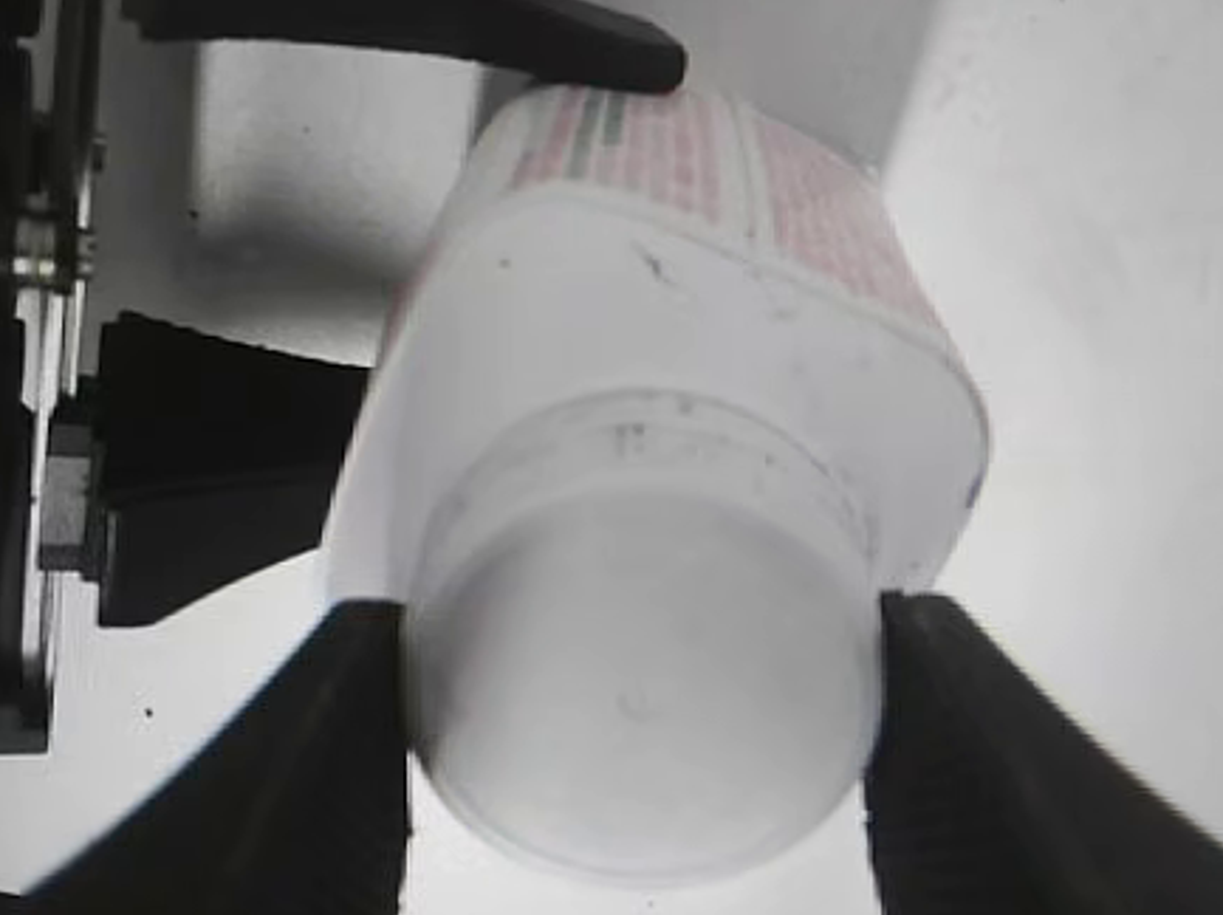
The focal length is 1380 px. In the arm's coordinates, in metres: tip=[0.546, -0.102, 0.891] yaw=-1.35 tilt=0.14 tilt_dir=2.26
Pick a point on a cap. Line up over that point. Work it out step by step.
Cap: pixel (628, 679)
Where the gripper would land: (645, 703)
Offset right in the image: about -0.001 m
Offset up in the image: about 0.009 m
Image right, in the arm's axes = (cos(yaw), sin(yaw)) = (cos(-1.35), sin(-1.35)) = (0.219, -0.976)
Image up, in the arm's axes = (-sin(yaw), cos(yaw)) = (0.976, 0.219)
Move = offset right * image right + offset up * image up = -0.001 * (0.219, -0.976) + 0.009 * (0.976, 0.219) = (0.009, 0.003) m
Target = tip + move = (0.546, -0.102) + (0.009, 0.003) = (0.555, -0.099) m
Distance to move = sqrt(0.009^2 + 0.003^2) = 0.009 m
Lined up already (within 0.02 m)? 0.009 < 0.02, so yes
